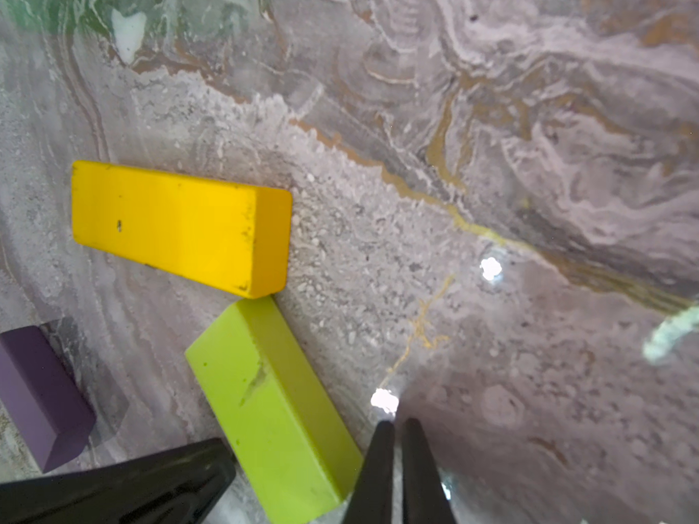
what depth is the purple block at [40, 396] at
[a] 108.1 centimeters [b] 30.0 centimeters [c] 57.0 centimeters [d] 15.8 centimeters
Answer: [d]
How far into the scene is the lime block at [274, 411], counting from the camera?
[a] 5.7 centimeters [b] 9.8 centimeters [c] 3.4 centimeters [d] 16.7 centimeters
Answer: [b]
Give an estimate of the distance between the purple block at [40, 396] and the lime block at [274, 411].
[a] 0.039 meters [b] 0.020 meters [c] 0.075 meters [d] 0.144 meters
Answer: [d]
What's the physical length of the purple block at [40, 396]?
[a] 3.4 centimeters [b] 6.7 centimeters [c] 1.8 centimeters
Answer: [b]
